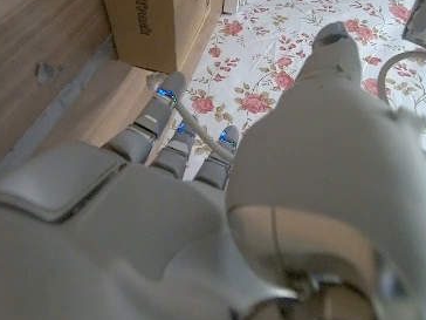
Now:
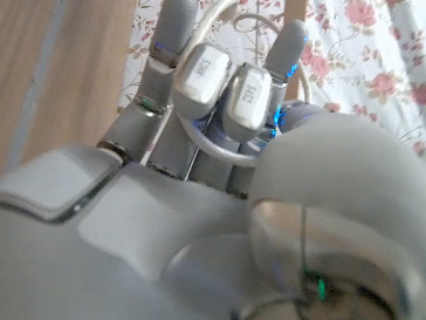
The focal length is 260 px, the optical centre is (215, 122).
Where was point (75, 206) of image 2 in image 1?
on the gripper
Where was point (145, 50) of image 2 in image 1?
hidden
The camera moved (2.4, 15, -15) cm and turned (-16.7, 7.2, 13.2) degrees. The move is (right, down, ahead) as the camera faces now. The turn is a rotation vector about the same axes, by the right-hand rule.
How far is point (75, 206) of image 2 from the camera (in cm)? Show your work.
Same point in image 1: it moves with the camera, so can't triangulate
Depth by eye: about 6.3 cm
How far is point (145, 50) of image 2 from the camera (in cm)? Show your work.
Same point in image 1: hidden, so can't triangulate
Depth by eye: about 62.5 cm
